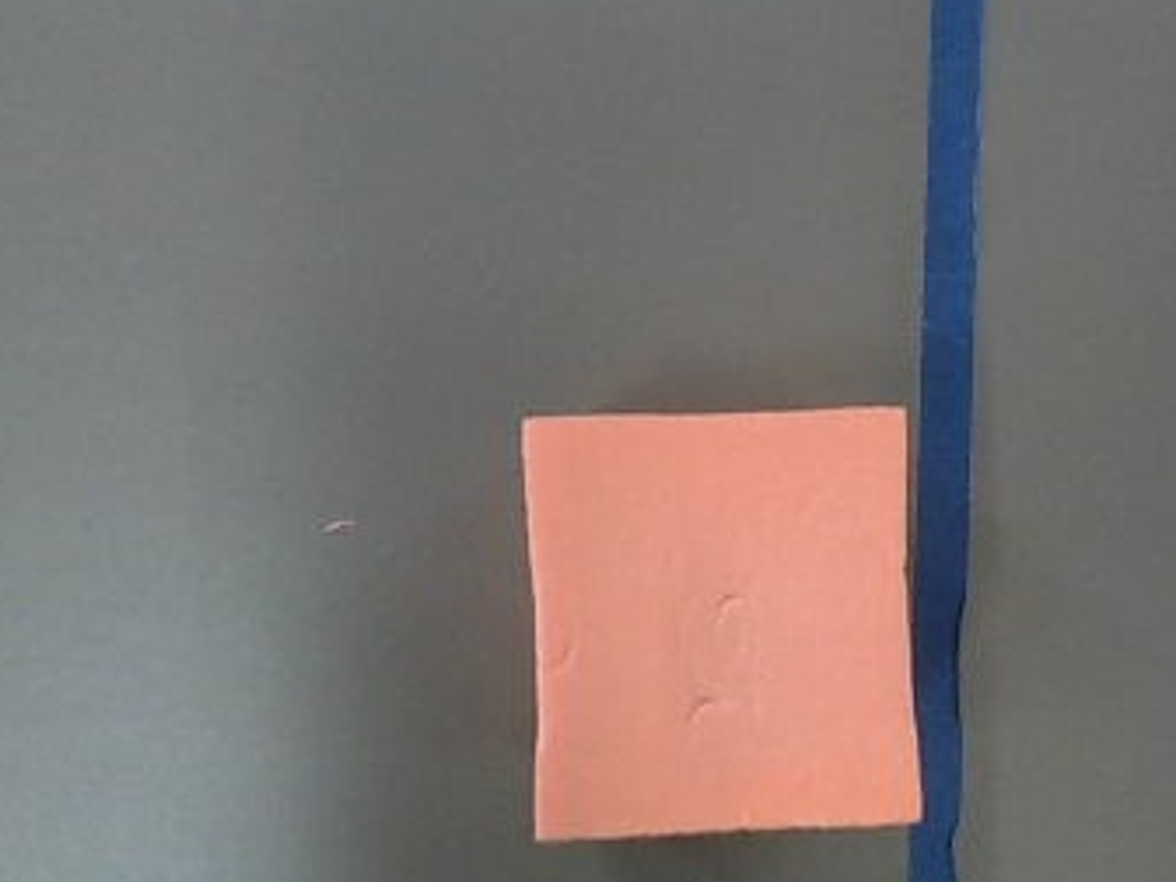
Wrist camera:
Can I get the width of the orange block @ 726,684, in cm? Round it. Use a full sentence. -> Edge to edge, the orange block @ 726,684 spans 5 cm.
